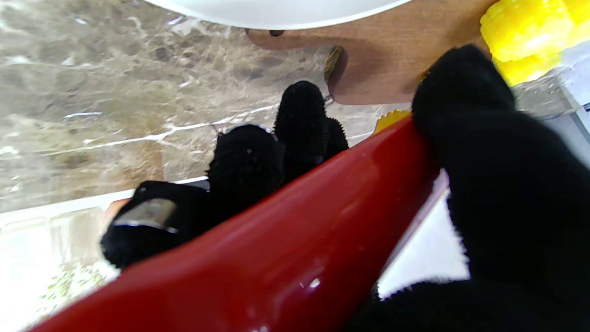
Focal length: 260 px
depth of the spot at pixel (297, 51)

198 millimetres

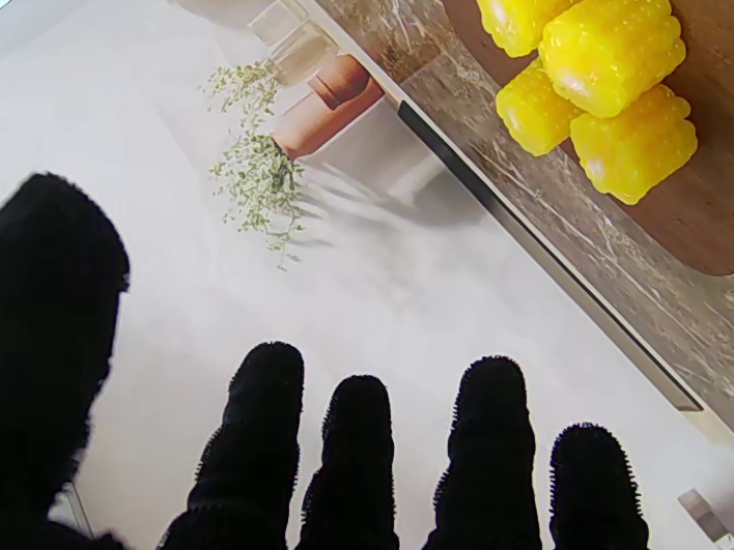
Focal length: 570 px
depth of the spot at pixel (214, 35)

903 millimetres

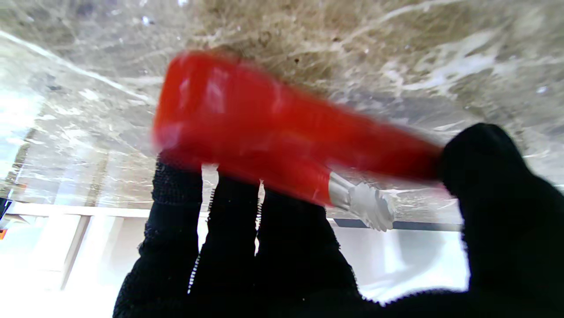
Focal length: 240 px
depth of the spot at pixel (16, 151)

192 millimetres

